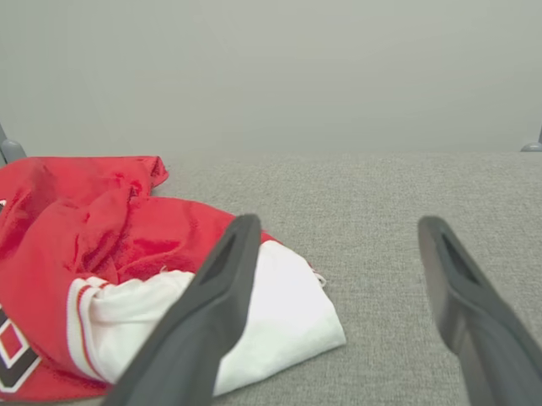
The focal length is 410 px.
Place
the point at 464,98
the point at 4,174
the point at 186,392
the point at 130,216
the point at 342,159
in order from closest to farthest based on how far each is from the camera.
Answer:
the point at 186,392 < the point at 130,216 < the point at 4,174 < the point at 342,159 < the point at 464,98

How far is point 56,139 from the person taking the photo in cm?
84.2

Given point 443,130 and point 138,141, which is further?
point 138,141

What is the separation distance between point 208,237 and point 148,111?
55.6 centimetres

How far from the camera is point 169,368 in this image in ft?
0.227

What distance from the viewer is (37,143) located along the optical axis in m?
0.859

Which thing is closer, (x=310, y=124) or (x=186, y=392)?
(x=186, y=392)

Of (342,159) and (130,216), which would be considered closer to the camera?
(130,216)

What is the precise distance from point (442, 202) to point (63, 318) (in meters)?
0.235

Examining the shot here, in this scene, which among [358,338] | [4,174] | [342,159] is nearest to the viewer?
[358,338]

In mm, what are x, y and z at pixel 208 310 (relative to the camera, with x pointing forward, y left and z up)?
(79, 11, -20)

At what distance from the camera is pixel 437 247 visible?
8.6cm

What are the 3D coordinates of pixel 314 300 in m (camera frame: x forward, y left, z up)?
(0.195, -0.021, -0.046)

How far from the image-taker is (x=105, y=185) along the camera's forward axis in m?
0.347

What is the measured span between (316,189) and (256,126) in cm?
40.3

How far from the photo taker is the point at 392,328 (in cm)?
19.9

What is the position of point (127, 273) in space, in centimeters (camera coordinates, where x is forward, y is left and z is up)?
(22.8, 7.2, -3.6)

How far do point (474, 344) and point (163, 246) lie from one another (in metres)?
0.200

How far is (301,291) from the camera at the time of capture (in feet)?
0.654

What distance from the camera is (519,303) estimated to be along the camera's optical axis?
7.65 inches

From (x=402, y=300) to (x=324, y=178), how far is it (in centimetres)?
15.7

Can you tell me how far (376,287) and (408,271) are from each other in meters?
0.023

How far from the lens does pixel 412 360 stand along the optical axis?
182mm
